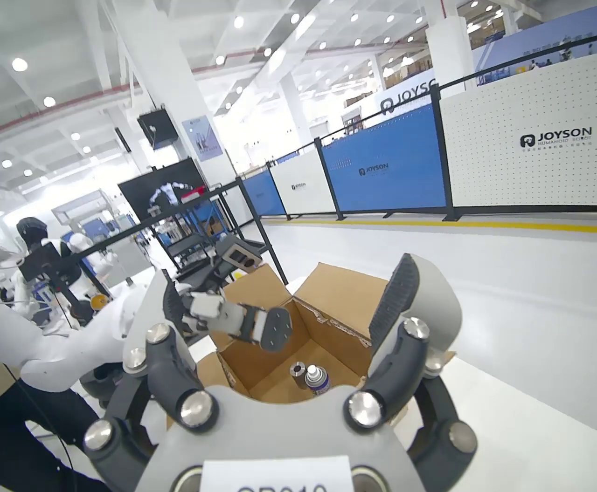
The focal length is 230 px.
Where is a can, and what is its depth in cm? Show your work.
Location: (297, 369)
Endpoints: (296, 362), (299, 387)
Apparent size = sqrt((299 - 296)^2 + (387 - 362)^2) = 25 px
Physical size ≈ 5.5 cm
Depth = focal length * physical size / apparent size = 230 * 5.5 / 25 = 50.6 cm
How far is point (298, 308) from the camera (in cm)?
59.5
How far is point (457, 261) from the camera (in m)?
1.61
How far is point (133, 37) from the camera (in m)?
2.91
